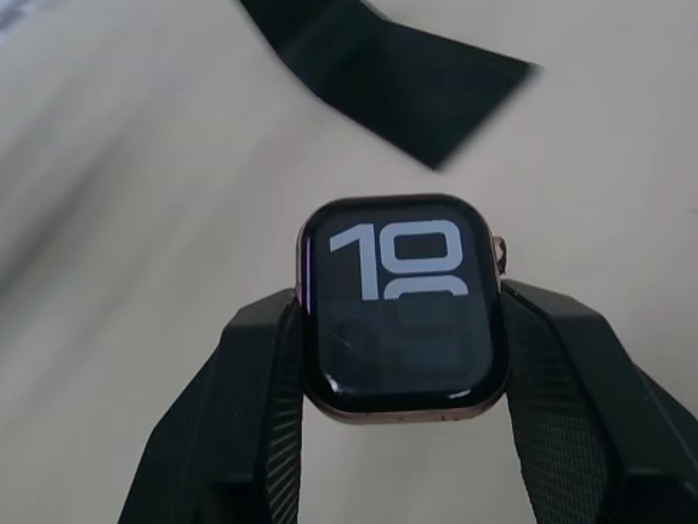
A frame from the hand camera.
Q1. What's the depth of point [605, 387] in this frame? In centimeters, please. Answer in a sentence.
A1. In this image, the depth of point [605, 387] is roughly 6.4 cm.

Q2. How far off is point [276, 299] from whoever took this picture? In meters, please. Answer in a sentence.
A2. In this image, the depth of point [276, 299] is roughly 0.094 m.

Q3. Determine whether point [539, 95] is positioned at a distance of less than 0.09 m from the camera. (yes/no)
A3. no

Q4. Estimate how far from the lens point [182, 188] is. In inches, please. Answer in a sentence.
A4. Point [182, 188] sits 10.9 in from the camera.

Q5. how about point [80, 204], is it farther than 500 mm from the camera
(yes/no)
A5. no

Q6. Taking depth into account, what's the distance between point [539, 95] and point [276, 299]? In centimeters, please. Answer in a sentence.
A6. In the real scene, point [539, 95] and point [276, 299] are separated by 15.0 cm, point to point.

